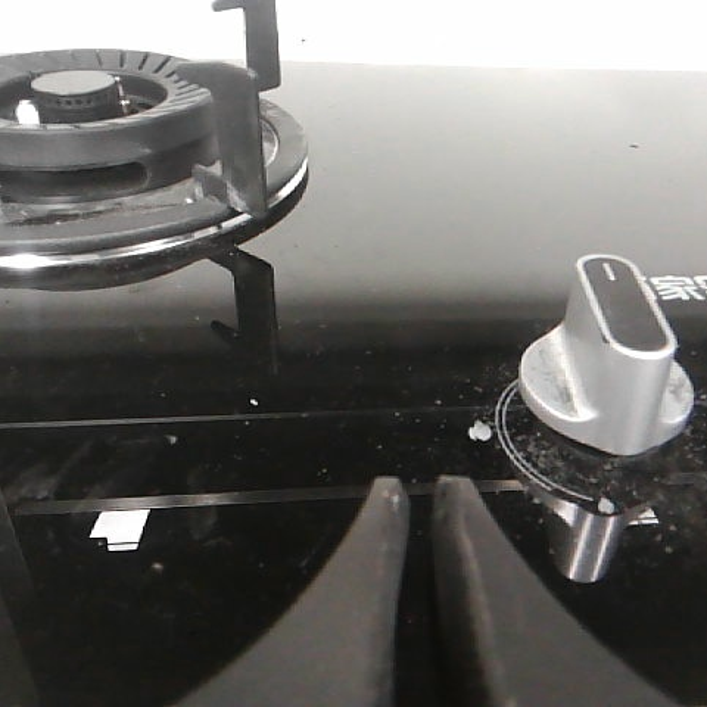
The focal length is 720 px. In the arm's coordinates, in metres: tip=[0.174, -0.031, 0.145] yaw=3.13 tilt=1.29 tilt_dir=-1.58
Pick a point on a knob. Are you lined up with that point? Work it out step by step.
Knob: pixel (604, 382)
Where the gripper would land if lowered straight down: (412, 658)
Offset right in the picture ≈ 0.042 m
Offset up in the picture ≈ 0.050 m
Picture right, in the arm's axes = (cos(yaw), sin(yaw)) = (cos(3.13), sin(3.13)) = (-1.000, 0.012)
Picture up, in the arm's axes = (-sin(yaw), cos(yaw)) = (-0.012, -1.000)
Move = offset right × picture right + offset up × picture up = 0.042 × (-1.000, 0.012) + 0.050 × (-0.012, -1.000) = (-0.043, -0.049) m
Goal = tip + move = (0.174, -0.031) + (-0.043, -0.049) = (0.131, -0.080) m
Distance to move = √((-0.043)² + (-0.049)²) = 0.065 m
Lined up (within 0.02 m)? 0.065 ≥ 0.02, so no
